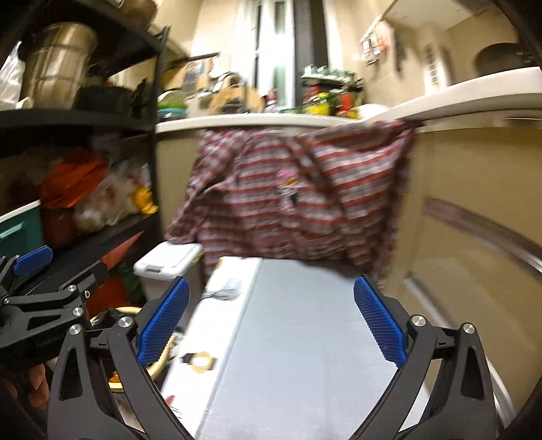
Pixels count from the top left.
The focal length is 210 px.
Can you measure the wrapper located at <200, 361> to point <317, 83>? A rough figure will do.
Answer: 1386 mm
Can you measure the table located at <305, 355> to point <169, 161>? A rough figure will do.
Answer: 797 mm
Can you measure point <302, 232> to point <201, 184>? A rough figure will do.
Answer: 384 mm
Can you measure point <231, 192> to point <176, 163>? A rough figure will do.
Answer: 264 mm
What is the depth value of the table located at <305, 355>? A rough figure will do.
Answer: 353 mm
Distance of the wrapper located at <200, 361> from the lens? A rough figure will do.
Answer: 321 mm
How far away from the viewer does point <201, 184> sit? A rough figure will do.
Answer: 695 mm
